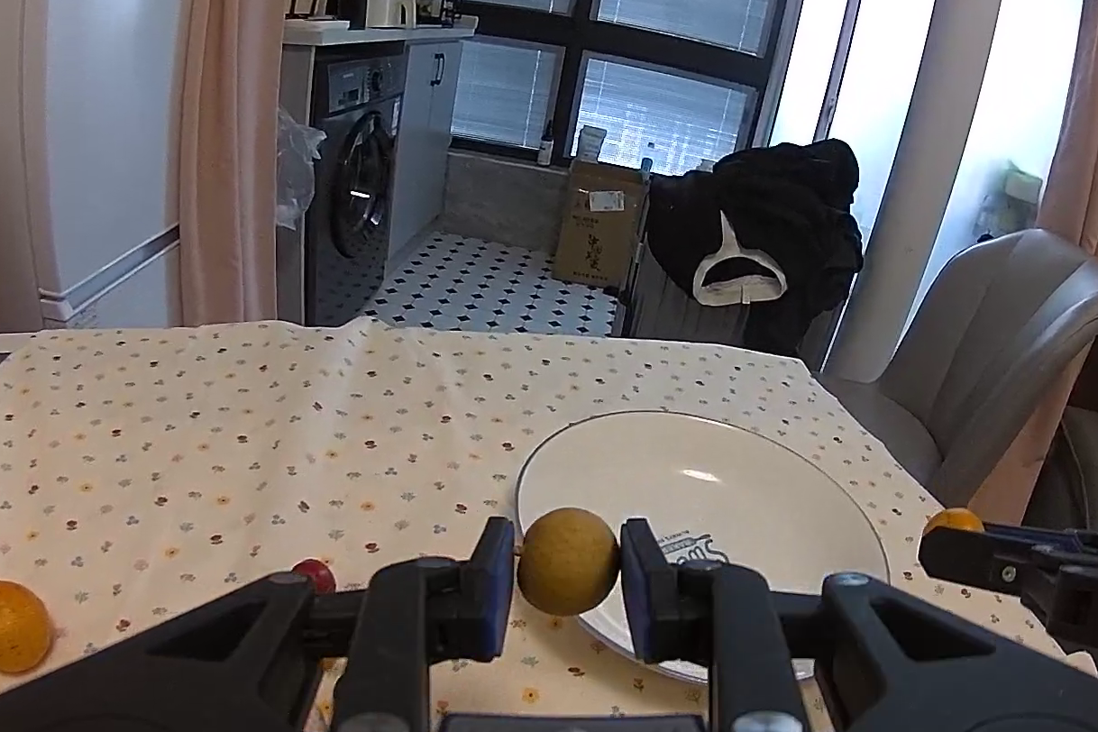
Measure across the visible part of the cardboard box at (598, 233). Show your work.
Actual size ≈ 48.6 cm
Edge pixels: (589, 285), (611, 165)
Size in pixels = √((611 − 589)² + (285 − 165)²) = 122 px
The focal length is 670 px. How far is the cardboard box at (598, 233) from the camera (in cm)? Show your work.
Distance from the camera = focal length × actual size / size in pixels = 670 × 48.6 / 122 = 266.9 cm
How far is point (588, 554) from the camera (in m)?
0.134
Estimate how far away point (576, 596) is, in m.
0.132
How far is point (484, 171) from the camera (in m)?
2.750
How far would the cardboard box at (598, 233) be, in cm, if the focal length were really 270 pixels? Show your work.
Distance from the camera = focal length × actual size / size in pixels = 270 × 48.6 / 122 = 107.6 cm
